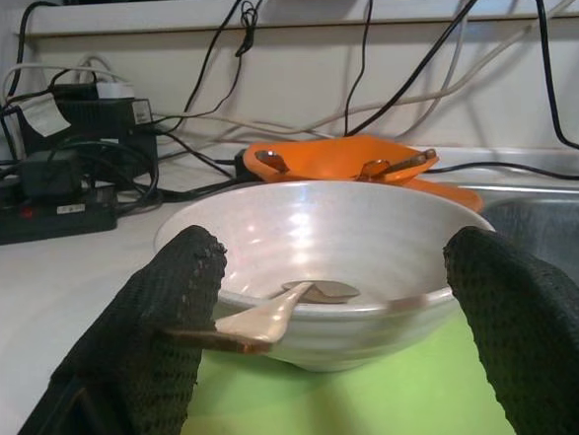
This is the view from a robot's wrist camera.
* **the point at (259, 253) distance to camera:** 0.239 m
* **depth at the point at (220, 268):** 0.100 m
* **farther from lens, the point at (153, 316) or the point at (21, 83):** the point at (21, 83)
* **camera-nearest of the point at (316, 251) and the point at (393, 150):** the point at (316, 251)
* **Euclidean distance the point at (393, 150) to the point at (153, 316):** 0.421 m
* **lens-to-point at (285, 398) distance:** 0.171 m
